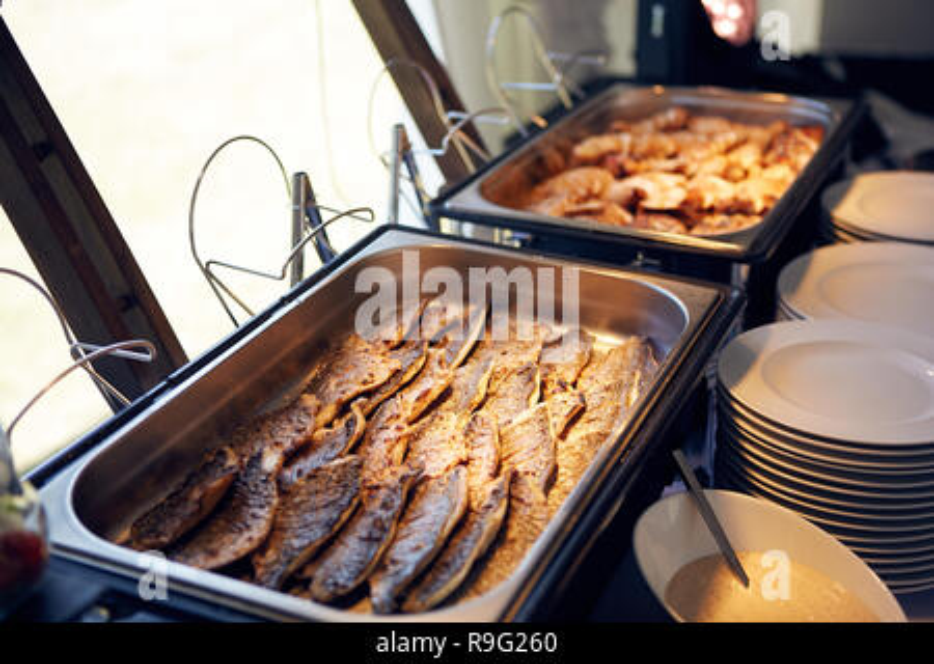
front-most of the surface at column 874, row 196, the surface at column 3, row 135 - The surface at column 3, row 135
distance from camera to the white ceramic bowl - 85 cm
the surface at column 73, row 92 z distance from camera - 120 cm
the surface at column 430, row 262 depth value - 110 cm
point-to-point distance the surface at column 73, row 92–the white ceramic bowl seen at column 748, row 534 - 75 cm
